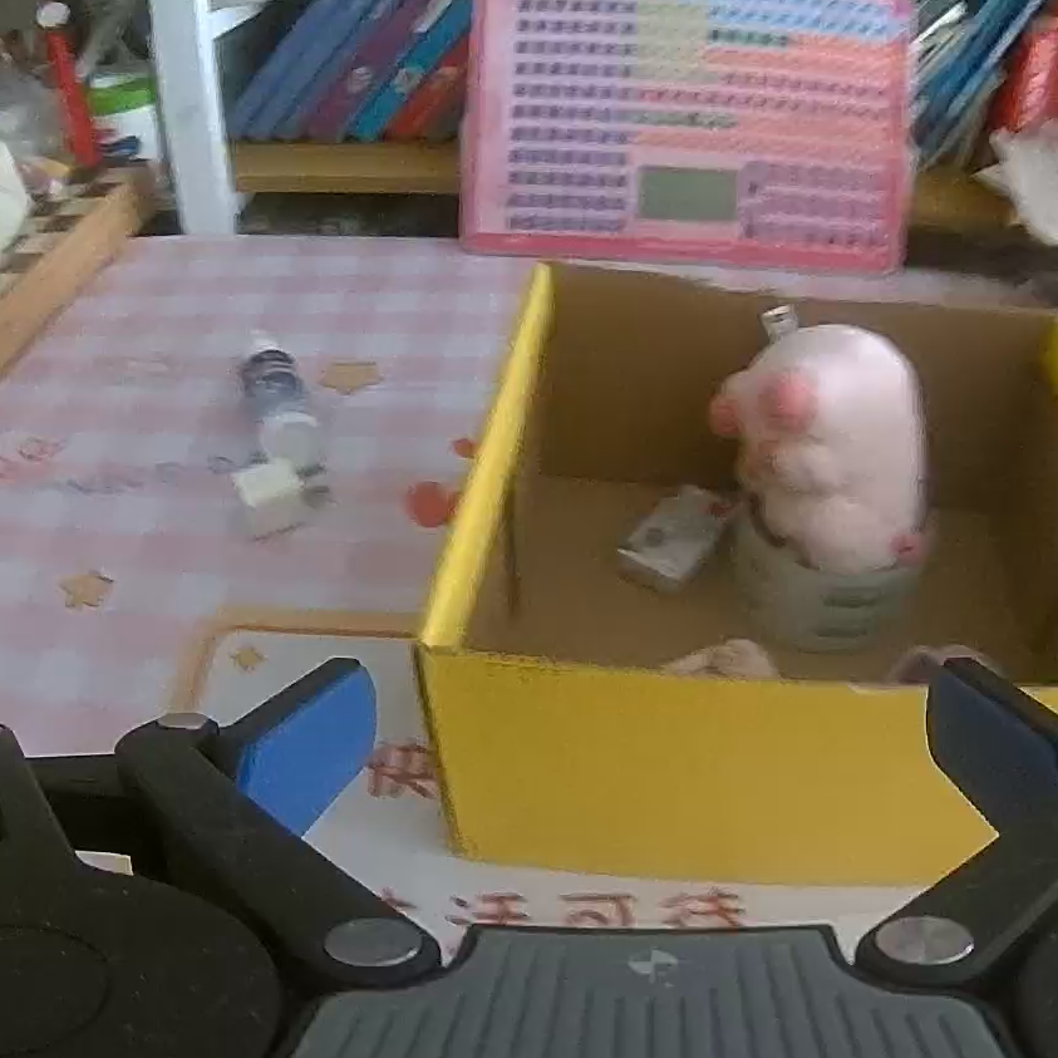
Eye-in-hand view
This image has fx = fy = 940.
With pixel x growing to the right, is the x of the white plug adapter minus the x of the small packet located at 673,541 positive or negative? negative
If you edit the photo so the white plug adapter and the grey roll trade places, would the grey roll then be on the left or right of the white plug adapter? left
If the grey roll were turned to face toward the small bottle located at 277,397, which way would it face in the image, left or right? left
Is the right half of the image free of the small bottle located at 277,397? yes
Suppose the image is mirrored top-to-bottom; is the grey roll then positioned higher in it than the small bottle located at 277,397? yes
